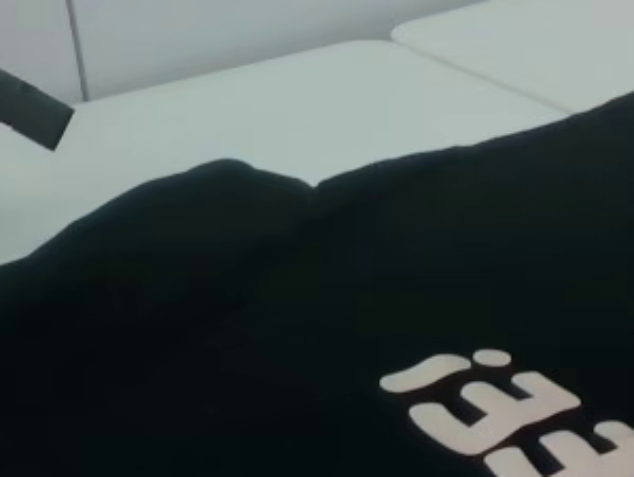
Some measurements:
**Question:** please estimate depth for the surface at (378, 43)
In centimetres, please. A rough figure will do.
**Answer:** around 88 centimetres

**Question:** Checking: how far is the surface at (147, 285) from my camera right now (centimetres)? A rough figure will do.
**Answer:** around 55 centimetres

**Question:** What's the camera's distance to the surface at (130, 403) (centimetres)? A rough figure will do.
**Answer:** around 47 centimetres

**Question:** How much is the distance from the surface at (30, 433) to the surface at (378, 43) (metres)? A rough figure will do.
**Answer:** around 0.49 metres

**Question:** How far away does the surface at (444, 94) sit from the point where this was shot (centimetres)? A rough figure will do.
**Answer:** around 77 centimetres

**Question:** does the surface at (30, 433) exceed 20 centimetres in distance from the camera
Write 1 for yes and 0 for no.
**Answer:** 1

